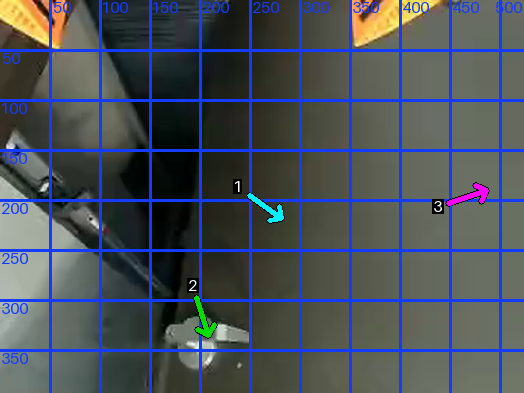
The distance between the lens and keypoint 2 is 0.640 m.
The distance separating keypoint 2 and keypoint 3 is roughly 0.453 m.
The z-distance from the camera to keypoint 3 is 0.529 m.
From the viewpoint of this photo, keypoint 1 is 0.706 m away.
